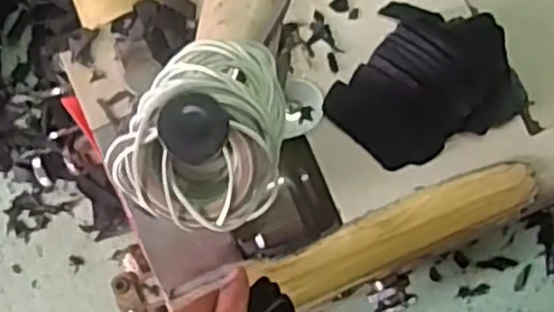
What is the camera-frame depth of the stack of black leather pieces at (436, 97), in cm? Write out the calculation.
Edges: (324, 98), (525, 98)
True size across the view ~ 12.4 cm
Size in pixels = 525 - 324 = 201 px
Focal length ~ 720 px
Distance = focal length * true size / size in pixels = 720 * 12.4 / 201 = 44.4 cm
